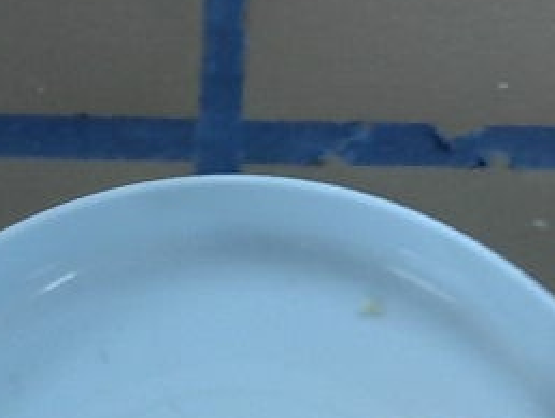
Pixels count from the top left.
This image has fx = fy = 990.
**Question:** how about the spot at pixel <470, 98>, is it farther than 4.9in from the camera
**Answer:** Yes.

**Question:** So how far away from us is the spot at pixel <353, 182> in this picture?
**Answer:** That's 218mm.

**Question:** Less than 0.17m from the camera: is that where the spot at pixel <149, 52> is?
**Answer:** No.

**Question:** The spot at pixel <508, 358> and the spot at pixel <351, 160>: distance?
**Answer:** Roughly 54mm in a straight line.

